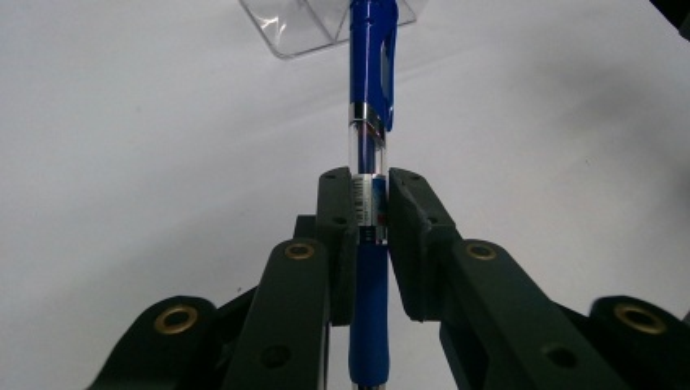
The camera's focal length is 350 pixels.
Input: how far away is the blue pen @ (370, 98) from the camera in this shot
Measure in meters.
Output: Maybe 0.095 m.
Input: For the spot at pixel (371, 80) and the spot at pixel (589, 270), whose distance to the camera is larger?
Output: The spot at pixel (589, 270) is further.
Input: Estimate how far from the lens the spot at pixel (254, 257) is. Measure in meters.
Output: Roughly 0.174 m.
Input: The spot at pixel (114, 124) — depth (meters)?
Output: Estimated at 0.177 m.
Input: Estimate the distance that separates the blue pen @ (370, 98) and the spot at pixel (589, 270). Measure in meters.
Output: Around 0.226 m, point to point.
